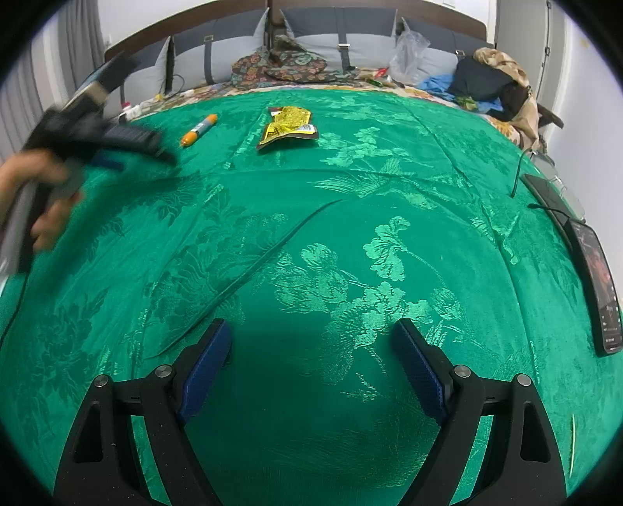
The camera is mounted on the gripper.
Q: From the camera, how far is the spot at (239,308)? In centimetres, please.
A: 12.9
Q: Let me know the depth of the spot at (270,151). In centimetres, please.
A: 23.8
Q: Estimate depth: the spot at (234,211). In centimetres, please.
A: 17.9
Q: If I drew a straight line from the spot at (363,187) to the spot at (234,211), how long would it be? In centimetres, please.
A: 10.7
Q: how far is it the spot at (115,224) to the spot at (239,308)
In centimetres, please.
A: 17.3
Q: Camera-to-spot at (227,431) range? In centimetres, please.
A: 8.8
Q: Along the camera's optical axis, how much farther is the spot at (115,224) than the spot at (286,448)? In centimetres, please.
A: 9.7
